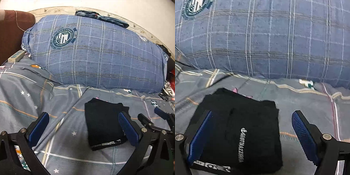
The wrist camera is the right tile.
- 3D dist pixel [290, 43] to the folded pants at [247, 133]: 35.6 cm.
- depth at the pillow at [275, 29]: 42.3 cm.
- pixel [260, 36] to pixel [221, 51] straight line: 16.0 cm.
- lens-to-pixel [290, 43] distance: 43.9 cm.
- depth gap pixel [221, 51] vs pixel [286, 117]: 13.0 cm.
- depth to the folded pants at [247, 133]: 22.6 cm.
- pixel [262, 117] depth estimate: 25.7 cm.
